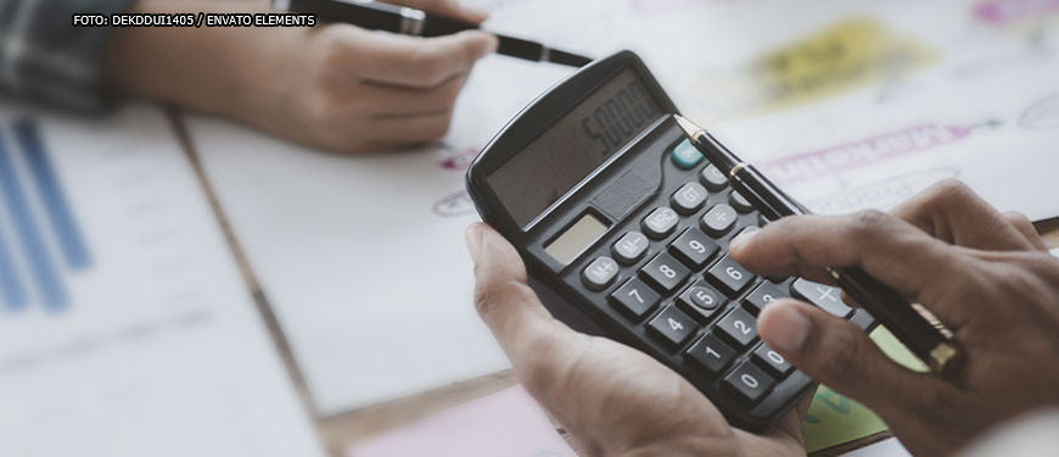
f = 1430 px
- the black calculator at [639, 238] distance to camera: 53.4 cm.
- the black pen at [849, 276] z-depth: 47.7 cm.
